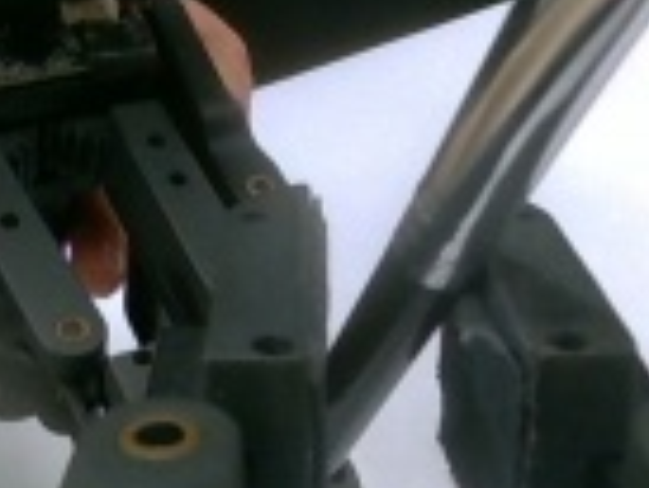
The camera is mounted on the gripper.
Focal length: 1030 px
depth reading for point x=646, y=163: 39.1cm
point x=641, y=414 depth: 7.6cm
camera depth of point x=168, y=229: 16.6cm
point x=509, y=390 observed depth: 8.1cm
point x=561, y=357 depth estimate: 7.7cm
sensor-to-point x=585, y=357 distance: 7.7cm
